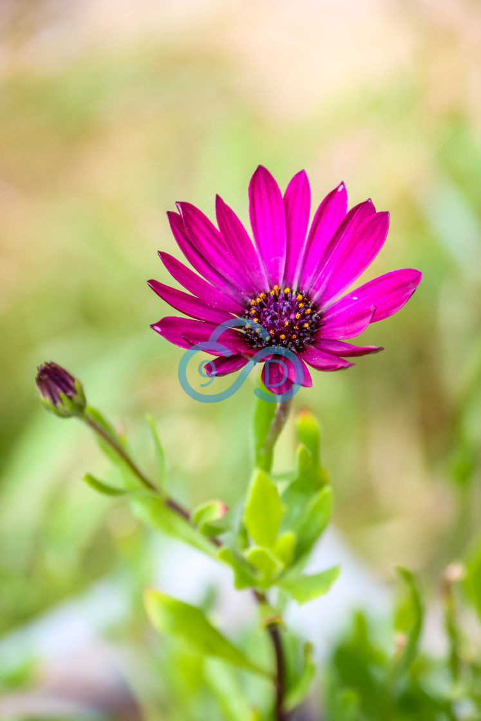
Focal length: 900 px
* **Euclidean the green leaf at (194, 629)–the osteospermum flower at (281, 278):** 3 inches
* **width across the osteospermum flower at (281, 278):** 2 inches
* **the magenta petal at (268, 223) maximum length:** 1 inch
